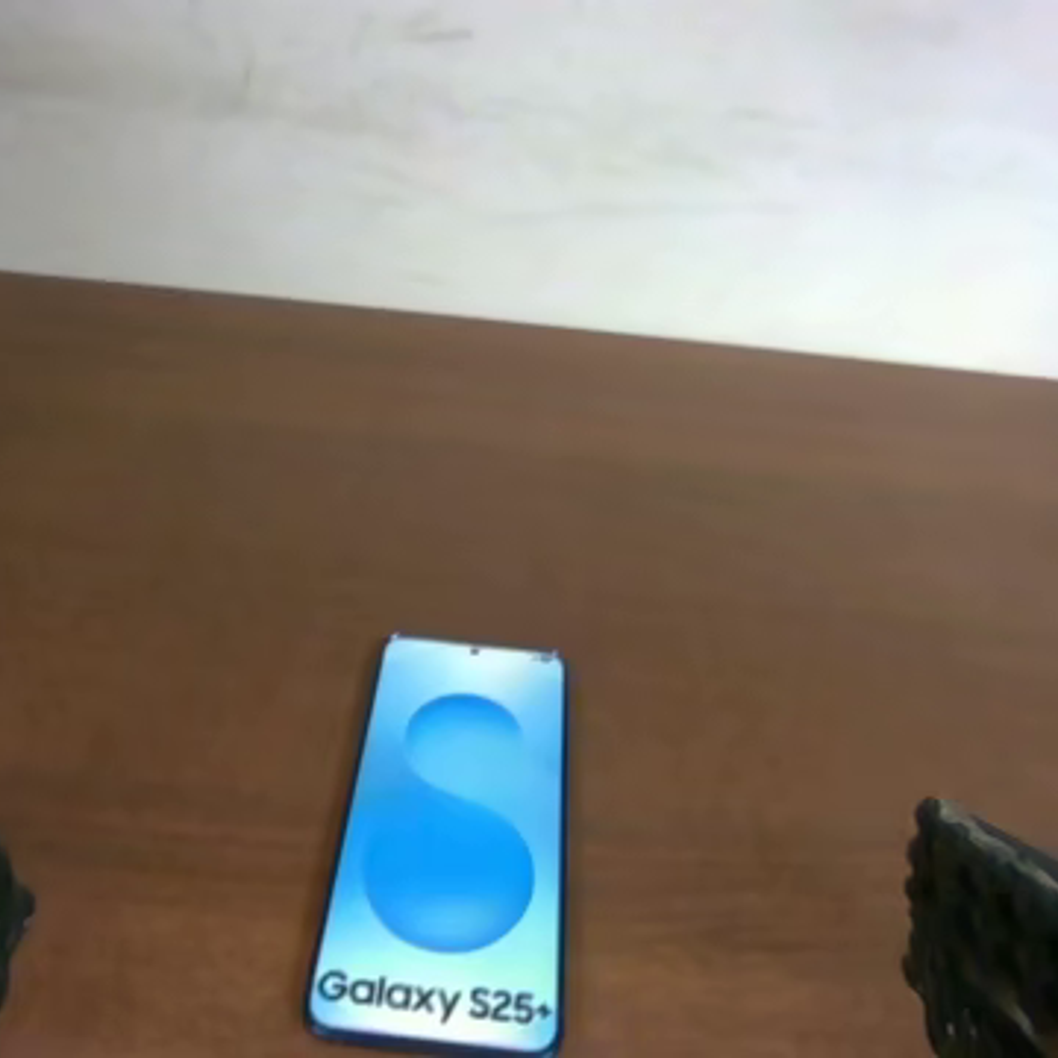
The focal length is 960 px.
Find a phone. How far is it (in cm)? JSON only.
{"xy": [433, 980], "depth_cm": 28.1}
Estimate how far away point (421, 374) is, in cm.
56.5
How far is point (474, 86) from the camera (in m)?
0.54
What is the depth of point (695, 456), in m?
0.52
